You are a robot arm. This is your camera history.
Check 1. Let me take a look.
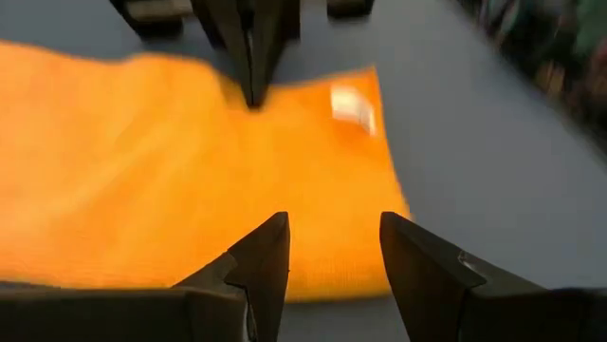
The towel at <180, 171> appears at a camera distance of 7.1 in.
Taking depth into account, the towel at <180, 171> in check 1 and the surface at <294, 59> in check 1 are 5.9 in apart.
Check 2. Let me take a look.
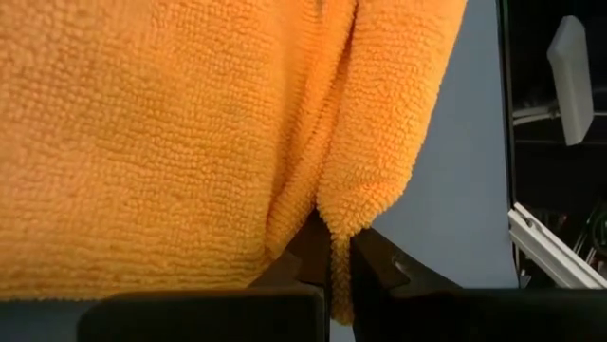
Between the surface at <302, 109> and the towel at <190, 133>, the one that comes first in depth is the towel at <190, 133>.
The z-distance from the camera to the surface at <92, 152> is 3.2 in.
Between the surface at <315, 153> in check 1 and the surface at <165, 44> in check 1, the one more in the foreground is the surface at <315, 153> in check 1.
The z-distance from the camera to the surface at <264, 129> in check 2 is 4.1 in.
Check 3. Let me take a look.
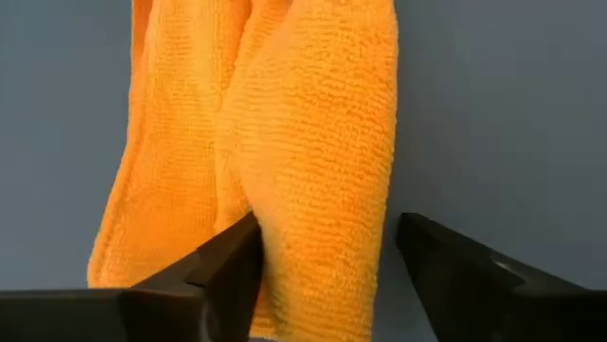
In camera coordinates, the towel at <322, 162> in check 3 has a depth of 3.5 in.
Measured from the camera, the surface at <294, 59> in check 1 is 10.7 in away.
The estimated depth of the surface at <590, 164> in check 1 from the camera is 9.6 in.
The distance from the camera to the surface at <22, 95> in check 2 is 2.8 in.
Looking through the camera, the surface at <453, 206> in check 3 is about 4.3 in away.
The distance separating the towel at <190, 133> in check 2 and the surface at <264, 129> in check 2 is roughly 1.0 in.
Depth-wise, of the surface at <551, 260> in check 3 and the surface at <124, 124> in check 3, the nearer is the surface at <551, 260> in check 3.
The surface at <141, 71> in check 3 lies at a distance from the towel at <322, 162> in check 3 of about 3.5 in.
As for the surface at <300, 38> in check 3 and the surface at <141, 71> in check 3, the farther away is the surface at <141, 71> in check 3.
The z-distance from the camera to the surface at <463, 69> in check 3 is 4.6 in.
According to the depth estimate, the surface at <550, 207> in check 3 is 4.1 in from the camera.
